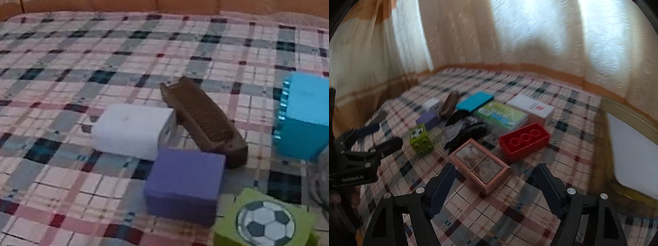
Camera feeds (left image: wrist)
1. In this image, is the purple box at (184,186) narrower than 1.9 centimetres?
No.
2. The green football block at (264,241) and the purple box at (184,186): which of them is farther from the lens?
The purple box, it's more distant.
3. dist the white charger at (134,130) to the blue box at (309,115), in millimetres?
Roughly 111 millimetres in a straight line.
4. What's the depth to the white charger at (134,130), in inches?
That's 8.6 inches.
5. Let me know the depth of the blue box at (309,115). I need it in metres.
Maybe 0.207 metres.
